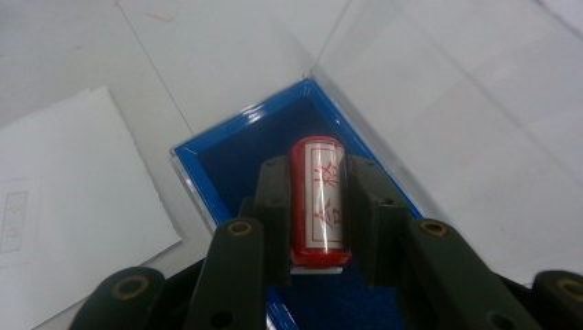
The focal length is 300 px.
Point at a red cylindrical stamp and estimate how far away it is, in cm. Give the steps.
Location: (316, 154)
Endpoints: (319, 136), (321, 267)
Size in pixels = sqrt((321 - 319)**2 + (267 - 136)**2) = 131 px
Actual size ~ 4.2 cm
Depth = focal length * actual size / size in pixels = 300 * 4.2 / 131 = 9.6 cm
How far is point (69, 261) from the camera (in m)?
0.139
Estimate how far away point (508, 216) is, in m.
0.157
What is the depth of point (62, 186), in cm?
15.2
